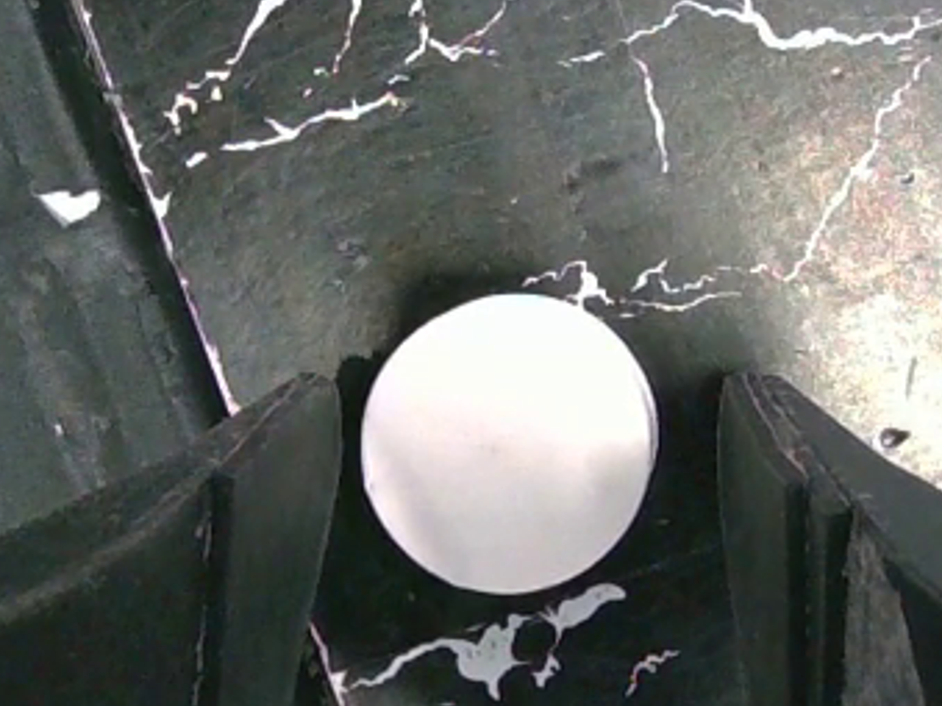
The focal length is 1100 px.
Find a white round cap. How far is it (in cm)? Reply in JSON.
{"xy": [512, 415], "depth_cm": 14.5}
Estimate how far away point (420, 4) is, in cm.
15.6
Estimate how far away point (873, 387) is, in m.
0.152
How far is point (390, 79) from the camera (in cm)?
15.6
